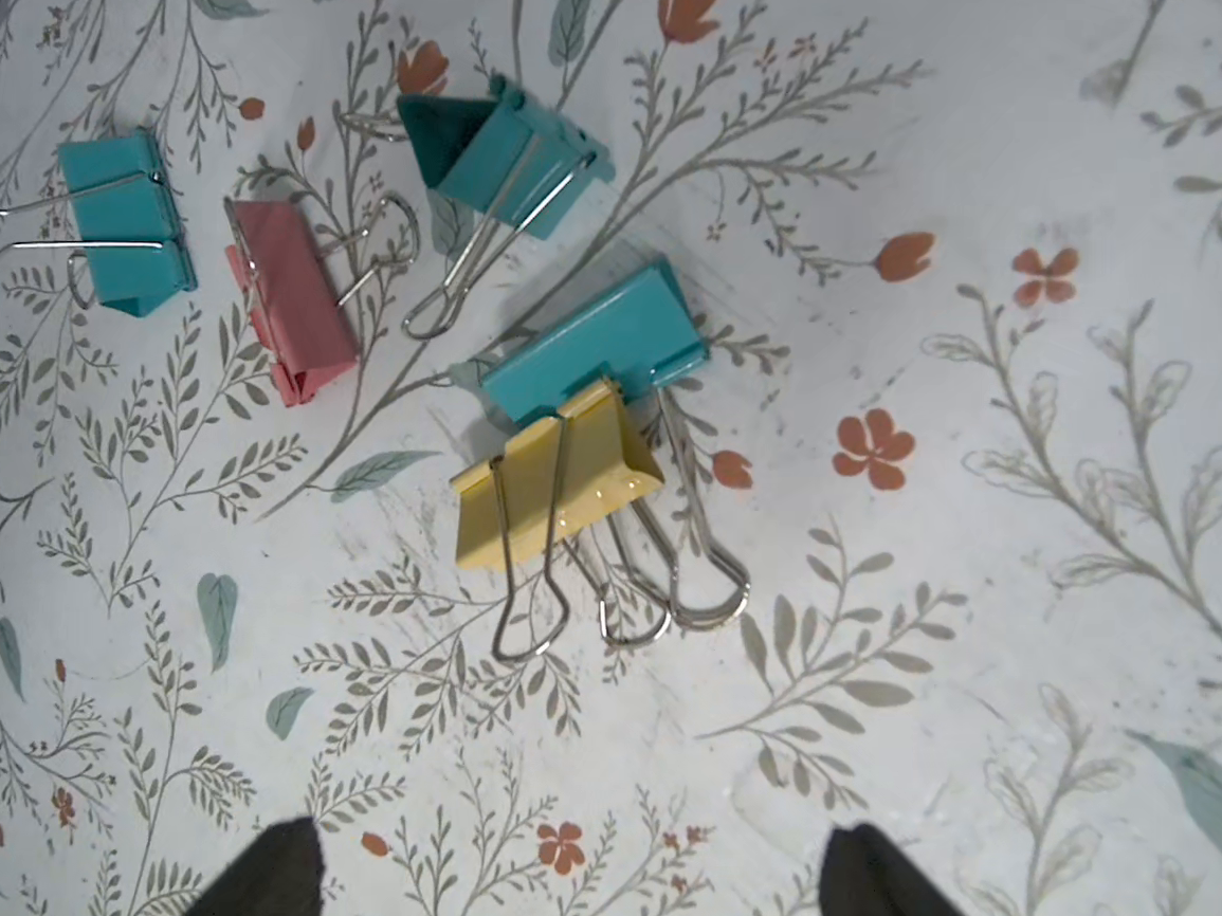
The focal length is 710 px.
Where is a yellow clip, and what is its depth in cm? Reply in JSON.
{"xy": [612, 465], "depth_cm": 15.6}
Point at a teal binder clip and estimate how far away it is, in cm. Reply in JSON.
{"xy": [117, 193], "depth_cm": 22.6}
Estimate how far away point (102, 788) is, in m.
0.27
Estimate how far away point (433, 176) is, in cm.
14.0
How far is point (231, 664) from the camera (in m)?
0.24
